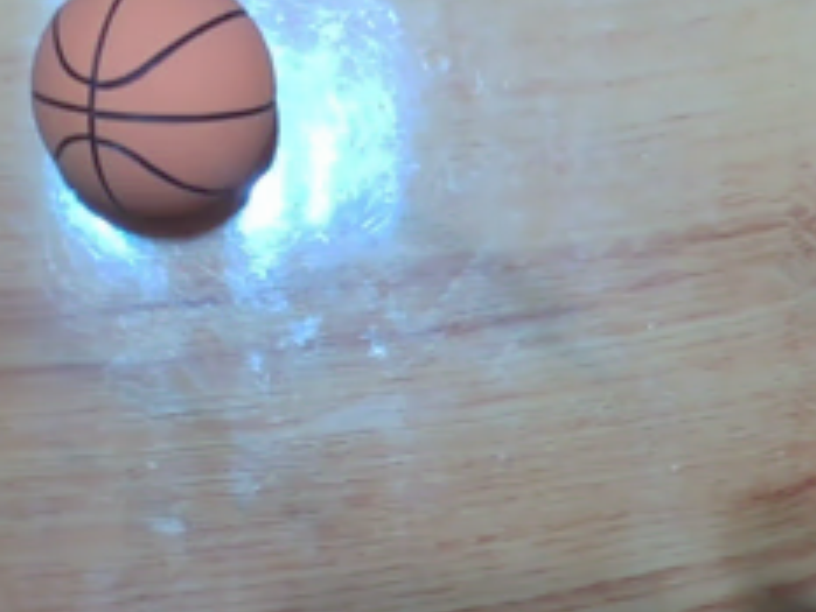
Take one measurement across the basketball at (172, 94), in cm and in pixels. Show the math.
Actual size ≈ 5.7 cm
Edges: (33, 94), (274, 94)
Apparent size = 274 - 33 = 241 px
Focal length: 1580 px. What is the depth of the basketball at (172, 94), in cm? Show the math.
Distance = focal length · actual size / apparent size = 1580 · 5.7 / 241 = 37.4 cm
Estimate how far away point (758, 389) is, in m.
0.426
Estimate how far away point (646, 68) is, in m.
0.423
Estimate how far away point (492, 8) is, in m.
0.422
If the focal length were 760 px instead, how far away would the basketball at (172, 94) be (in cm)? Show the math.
Distance = focal length · actual size / apparent size = 760 · 5.7 / 241 = 18.0 cm
